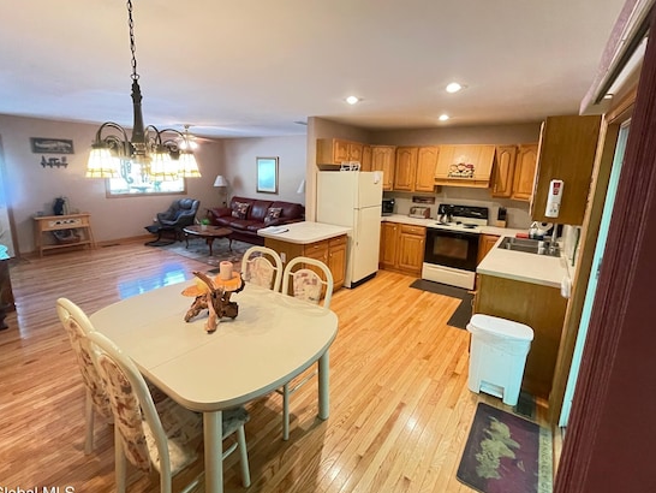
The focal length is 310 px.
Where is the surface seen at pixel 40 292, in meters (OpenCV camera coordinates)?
(-3.83, 0.60, 4.04)

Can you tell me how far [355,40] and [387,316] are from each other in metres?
2.83

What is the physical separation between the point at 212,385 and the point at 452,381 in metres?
2.03

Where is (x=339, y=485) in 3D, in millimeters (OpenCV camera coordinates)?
(60, 1301, 1755)

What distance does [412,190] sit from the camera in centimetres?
515

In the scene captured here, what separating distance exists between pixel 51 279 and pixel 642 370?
6072 mm

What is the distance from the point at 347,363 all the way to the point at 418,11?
2.55m

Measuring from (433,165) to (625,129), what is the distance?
10.9 feet

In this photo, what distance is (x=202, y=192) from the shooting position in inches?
314

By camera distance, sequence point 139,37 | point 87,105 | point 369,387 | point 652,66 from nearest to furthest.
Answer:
point 652,66
point 139,37
point 369,387
point 87,105

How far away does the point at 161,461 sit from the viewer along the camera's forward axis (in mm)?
1309

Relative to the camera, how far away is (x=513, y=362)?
7.54 feet

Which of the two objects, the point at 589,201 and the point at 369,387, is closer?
the point at 589,201

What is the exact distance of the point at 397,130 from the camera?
536cm

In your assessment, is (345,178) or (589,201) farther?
(345,178)

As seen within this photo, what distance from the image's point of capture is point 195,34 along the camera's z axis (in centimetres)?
169

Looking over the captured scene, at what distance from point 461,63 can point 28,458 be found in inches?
143

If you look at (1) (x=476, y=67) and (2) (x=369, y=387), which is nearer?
(1) (x=476, y=67)

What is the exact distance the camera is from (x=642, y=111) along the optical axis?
24.3 inches

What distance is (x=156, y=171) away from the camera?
1.78m

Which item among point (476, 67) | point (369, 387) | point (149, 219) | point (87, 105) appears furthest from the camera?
point (149, 219)

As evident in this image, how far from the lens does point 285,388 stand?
199 cm

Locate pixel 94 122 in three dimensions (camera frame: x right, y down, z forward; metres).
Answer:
(-4.44, -2.38, 5.61)
